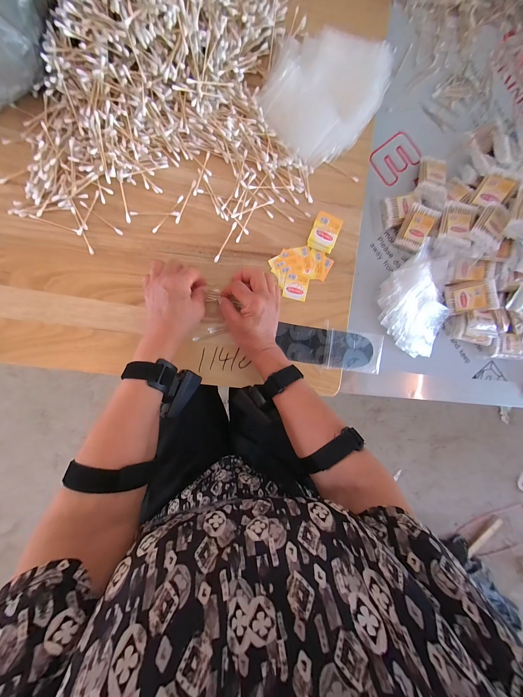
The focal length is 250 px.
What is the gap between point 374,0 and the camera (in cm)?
40.1

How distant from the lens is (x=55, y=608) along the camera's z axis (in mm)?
155

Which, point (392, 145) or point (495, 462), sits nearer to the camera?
point (392, 145)

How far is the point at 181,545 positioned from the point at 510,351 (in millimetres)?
664

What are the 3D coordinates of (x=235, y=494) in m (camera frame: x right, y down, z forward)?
(-0.033, 0.186, 0.316)

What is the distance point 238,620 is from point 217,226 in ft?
1.417

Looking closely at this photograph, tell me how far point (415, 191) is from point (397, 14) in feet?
1.045

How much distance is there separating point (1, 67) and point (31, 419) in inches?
36.72

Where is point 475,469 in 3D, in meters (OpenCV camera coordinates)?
(0.930, 0.525, 1.077)

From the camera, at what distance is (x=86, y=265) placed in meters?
0.363

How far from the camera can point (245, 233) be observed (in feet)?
1.286

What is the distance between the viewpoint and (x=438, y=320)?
0.492 metres

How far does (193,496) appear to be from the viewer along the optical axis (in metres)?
0.337

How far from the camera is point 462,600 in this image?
16.6 cm

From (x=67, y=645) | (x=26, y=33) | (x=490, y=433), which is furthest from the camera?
(x=490, y=433)

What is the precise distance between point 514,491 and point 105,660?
5.132ft

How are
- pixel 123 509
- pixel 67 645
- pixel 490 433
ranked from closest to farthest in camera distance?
pixel 67 645 → pixel 123 509 → pixel 490 433

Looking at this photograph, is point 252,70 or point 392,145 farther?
point 392,145

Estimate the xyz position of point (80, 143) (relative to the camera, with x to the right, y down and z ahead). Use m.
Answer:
(-0.252, -0.286, 0.346)

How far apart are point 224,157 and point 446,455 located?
130.2 centimetres

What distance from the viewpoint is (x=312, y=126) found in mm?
373

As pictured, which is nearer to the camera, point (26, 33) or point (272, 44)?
point (26, 33)

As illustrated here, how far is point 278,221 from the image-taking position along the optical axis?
1.309 feet
